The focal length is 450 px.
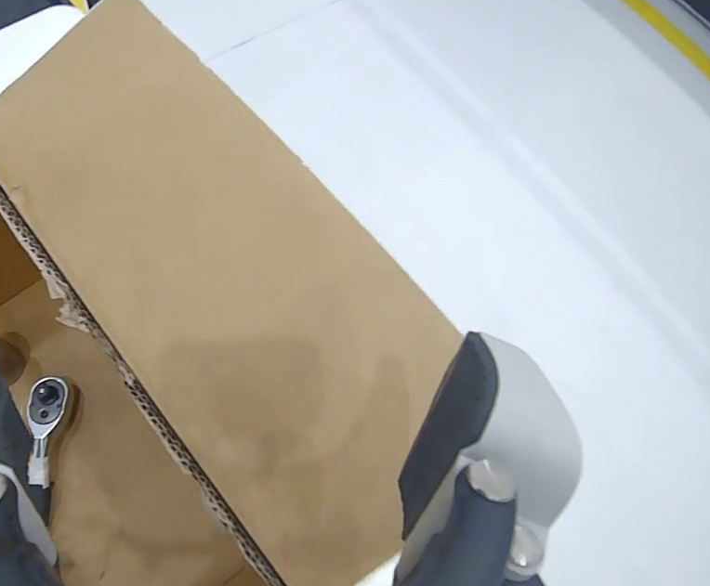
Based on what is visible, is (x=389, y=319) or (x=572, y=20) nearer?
(x=389, y=319)

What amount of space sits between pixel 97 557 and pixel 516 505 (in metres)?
0.32

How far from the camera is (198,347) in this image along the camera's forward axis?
18.5 centimetres

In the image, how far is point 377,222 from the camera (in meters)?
1.16

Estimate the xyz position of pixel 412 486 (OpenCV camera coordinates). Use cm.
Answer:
(1.2, 4.2, 9.7)

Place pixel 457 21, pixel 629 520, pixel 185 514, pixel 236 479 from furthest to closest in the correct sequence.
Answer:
pixel 457 21
pixel 629 520
pixel 185 514
pixel 236 479

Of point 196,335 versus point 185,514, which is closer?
point 196,335

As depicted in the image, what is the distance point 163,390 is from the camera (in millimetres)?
180

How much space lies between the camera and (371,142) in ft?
4.09

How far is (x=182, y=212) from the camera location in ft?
0.65

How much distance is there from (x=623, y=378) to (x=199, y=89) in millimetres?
1243

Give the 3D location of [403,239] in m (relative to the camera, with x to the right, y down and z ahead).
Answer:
(0.114, -0.119, 1.163)

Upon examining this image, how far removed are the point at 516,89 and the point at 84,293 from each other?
1521 mm

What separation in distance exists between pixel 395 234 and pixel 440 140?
0.34m

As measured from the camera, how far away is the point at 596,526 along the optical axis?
3.399 feet

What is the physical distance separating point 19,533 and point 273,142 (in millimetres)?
179

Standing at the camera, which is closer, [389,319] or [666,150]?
[389,319]

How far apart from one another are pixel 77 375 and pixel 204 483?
0.20 metres

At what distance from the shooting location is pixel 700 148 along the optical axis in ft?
5.07

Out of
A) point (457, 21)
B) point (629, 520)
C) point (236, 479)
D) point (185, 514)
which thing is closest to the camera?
point (236, 479)

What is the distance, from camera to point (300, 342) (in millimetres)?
187

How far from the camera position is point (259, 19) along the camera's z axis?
1.31 meters

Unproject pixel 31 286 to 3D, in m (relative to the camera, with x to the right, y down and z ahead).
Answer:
(-0.268, -0.004, 0.326)
